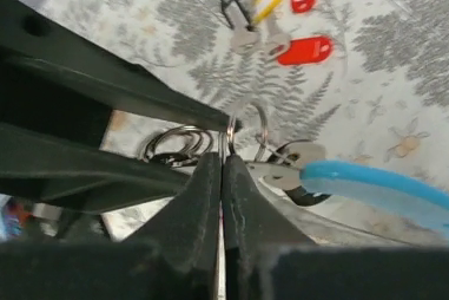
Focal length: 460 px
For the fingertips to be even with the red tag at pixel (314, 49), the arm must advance 0.18 m.
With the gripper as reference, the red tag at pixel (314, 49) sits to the right.
